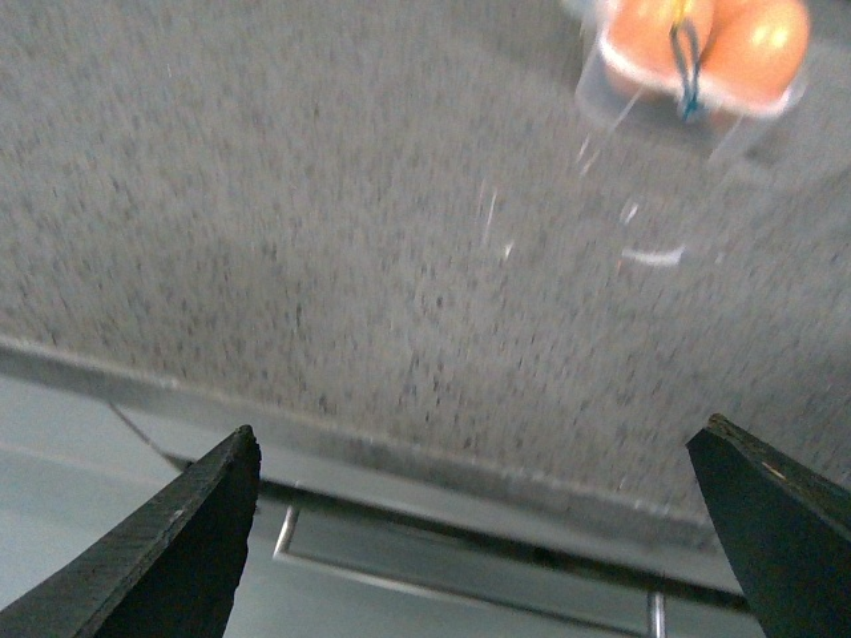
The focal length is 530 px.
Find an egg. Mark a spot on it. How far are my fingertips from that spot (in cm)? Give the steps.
Where the fingertips would meet: at (471, 438), depth ≈ 10.2 cm
Egg: at (754, 56), depth ≈ 23.0 cm
Ahead = object depth - fingertip depth = 23.0 - 10.2 = 12.8 cm
Right of the fingertips ≈ 13.5 cm
Down from the fingertips ≈ -14.0 cm
Total distance = √(ahead² + right² + down²) = √(12.8² + 13.5² + (-14.0)²) = 23.3 cm
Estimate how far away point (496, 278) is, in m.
0.204
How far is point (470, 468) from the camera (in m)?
0.167
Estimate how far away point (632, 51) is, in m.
0.239
